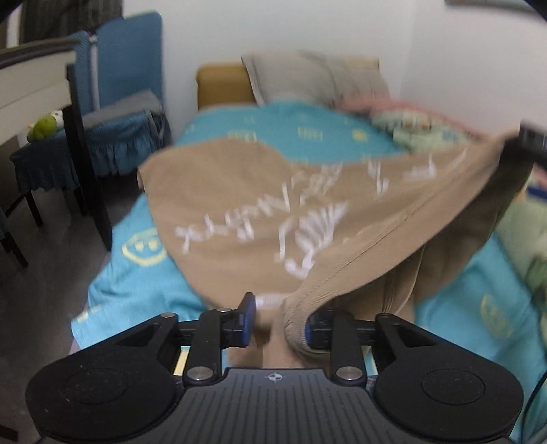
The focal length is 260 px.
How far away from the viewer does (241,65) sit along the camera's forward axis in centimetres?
97.8

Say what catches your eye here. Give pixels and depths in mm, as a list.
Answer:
- blue fabric-covered chair [116, 89]: 941 mm

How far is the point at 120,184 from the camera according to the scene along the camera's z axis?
3.896 ft

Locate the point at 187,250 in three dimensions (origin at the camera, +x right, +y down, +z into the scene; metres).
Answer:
(-0.104, 0.015, 0.290)

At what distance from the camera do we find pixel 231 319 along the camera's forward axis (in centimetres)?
10.4

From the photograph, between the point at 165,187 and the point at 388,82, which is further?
the point at 388,82

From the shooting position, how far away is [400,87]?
117.9cm

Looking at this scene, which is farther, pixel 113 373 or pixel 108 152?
pixel 108 152

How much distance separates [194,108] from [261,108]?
472mm

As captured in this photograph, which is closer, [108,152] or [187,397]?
[187,397]

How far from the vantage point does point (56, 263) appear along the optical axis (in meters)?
0.76

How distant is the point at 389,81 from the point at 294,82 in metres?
0.66

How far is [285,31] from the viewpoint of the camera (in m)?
0.95

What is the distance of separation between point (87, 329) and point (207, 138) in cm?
57.5

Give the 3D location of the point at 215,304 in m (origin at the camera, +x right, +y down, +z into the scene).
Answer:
(-0.056, 0.062, 0.228)

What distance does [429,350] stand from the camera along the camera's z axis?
63 mm

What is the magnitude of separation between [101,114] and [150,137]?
0.960 ft

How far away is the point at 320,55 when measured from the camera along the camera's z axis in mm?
961
